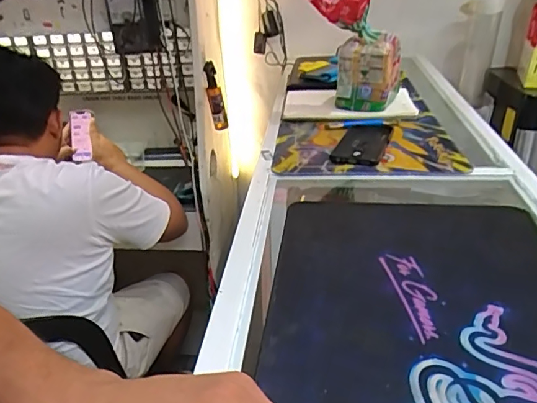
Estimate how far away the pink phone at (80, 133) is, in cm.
137.9
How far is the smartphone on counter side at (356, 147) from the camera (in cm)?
84.2
